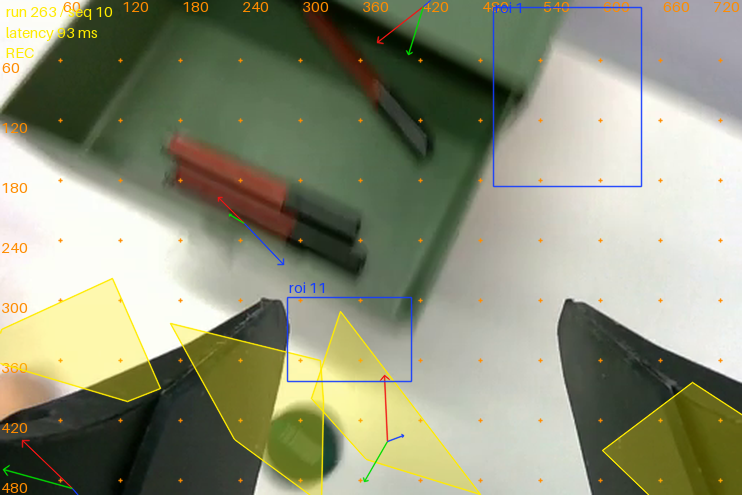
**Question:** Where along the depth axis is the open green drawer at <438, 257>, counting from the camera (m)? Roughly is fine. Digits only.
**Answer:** 0.27

